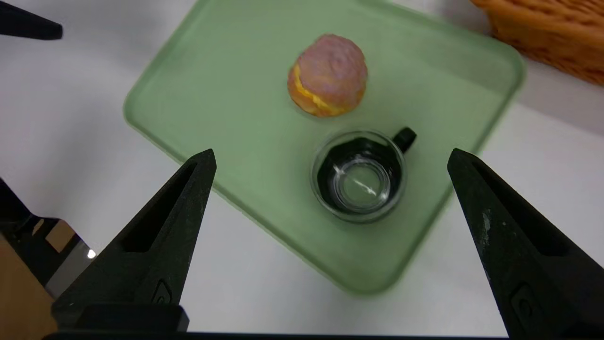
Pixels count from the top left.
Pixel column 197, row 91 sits 0.372 m from the camera.
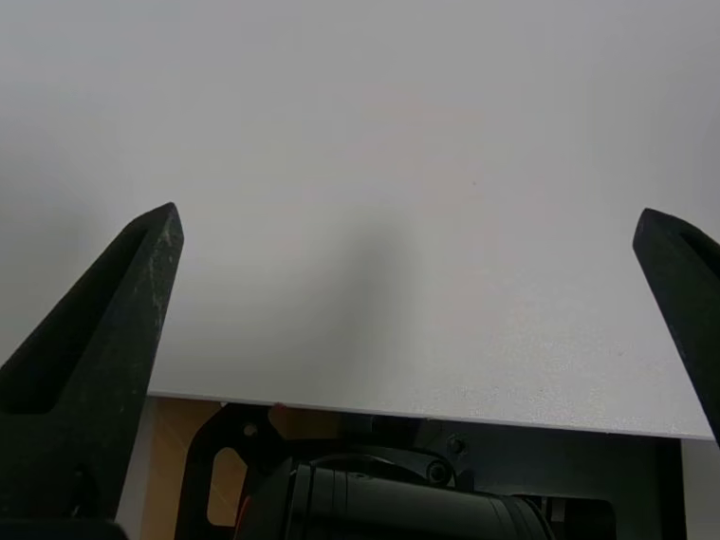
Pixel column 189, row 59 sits 0.218 m from the camera.
